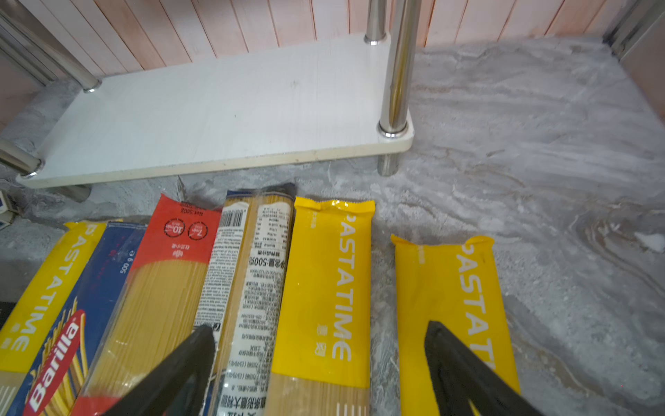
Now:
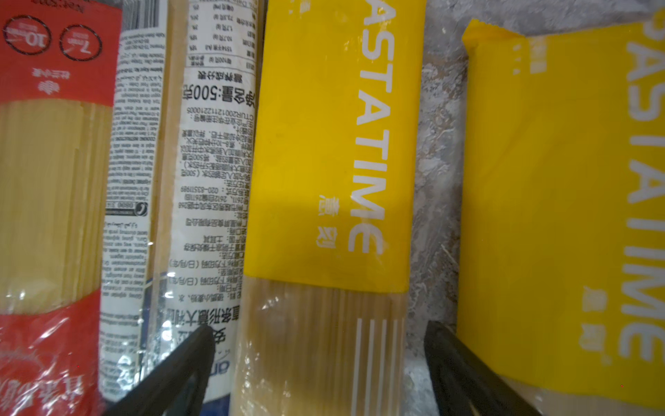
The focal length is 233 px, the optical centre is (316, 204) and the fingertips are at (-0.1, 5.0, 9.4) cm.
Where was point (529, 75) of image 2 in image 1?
[418, 264]
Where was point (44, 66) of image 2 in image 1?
[178, 243]
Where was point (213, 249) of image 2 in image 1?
[255, 355]
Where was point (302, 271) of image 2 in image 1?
[306, 370]
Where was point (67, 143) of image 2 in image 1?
[179, 284]
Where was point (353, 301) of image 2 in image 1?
[334, 390]
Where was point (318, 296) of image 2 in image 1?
[314, 387]
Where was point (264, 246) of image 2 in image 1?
[285, 353]
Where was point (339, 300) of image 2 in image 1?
[326, 389]
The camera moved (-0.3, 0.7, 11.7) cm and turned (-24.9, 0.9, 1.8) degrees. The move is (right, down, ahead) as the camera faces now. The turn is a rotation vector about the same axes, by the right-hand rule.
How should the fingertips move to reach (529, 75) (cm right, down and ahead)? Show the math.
In image 1: (418, 264)
Lens distortion: small
Corrected for the turn = (418, 264) rotated by (24.9, -0.9, -1.8) degrees = (413, 158)
Parallax in x = 413 - 529 = -116 px
Pixels from centre = 413 - 316 = 97 px
Depth = (focal length × move right - pixels from centre × move ahead) / parallax = (233 × (-0.3) - 97 × 11.7) / (-116) = (-69.9 - 1134.9) / (-116) = -1204.8 / (-116) = 10.4 cm
Right of the camera ≈ 9.6 cm
Down from the camera ≈ -5.5 cm
Offset = (right, down, depth) - fingertips = (9.6, -5.5, 10.4) - (-0.1, 5.0, 9.4) = (9.7, -10.5, 1.0) cm
Is that point where the fingertips would close? no
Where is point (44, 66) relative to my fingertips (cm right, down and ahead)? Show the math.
In image 1: (178, 243)
Lens distortion: small
Corrected for the turn = (178, 243) rotated by (24.9, -0.9, -1.8) degrees = (170, 144)
Parallax in x = 170 - 44 = 126 px
Pixels from centre = 170 - 316 = -146 px
Depth = (focal length × move right - pixels from centre × move ahead) / parallax = (233 × (-0.3) - (-146) × 11.7) / 126 = (-69.9 - (-1708.2)) / 126 = 1638.3 / 126 = 13.0 cm
Right of the camera ≈ -15.2 cm
Down from the camera ≈ -7.3 cm
Offset = (right, down, depth) - fingertips = (-15.2, -7.3, 13.0) - (-0.1, 5.0, 9.4) = (-15.1, -12.3, 3.6) cm
Is that point where the fingertips would close? no
